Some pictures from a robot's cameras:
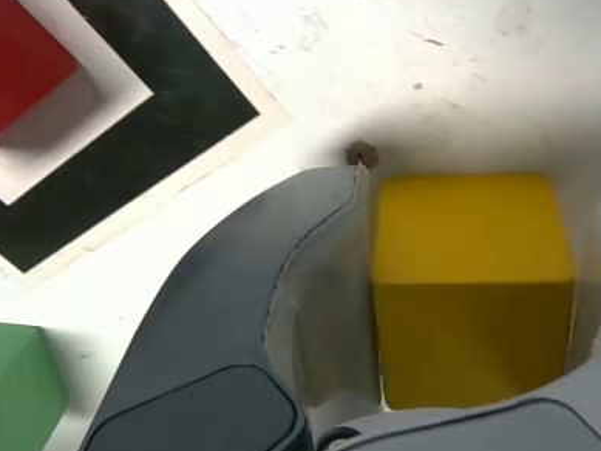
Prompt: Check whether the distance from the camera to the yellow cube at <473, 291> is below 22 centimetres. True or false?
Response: True

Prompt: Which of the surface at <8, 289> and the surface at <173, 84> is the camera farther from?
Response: The surface at <8, 289>

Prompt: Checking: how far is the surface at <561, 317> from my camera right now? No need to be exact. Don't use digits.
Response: Eleven centimetres

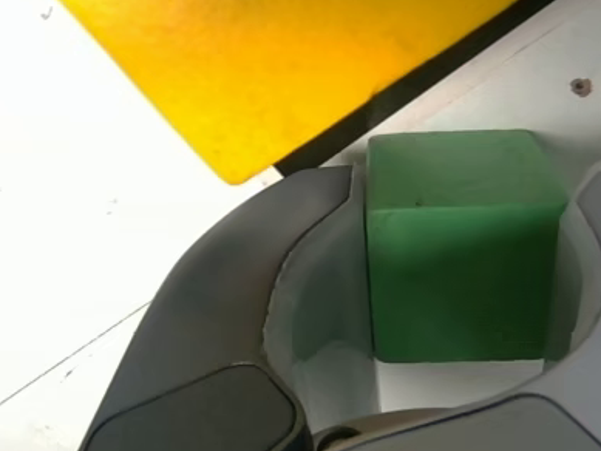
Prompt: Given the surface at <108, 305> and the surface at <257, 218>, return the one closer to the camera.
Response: The surface at <257, 218>

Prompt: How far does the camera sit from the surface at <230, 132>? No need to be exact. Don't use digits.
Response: Seven centimetres

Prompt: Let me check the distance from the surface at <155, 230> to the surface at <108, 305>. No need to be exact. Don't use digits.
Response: Three centimetres

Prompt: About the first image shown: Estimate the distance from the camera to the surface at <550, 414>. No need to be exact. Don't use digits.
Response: Six centimetres

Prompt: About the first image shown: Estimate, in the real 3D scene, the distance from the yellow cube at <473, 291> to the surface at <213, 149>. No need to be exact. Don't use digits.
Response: Eight centimetres

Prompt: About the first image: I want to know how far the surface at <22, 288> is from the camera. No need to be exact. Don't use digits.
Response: Twenty centimetres

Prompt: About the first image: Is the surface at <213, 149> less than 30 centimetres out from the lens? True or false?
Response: True

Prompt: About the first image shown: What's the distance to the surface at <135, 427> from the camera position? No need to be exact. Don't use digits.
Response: Seven centimetres

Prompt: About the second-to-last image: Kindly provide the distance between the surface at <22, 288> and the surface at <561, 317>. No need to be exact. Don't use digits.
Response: Sixteen centimetres

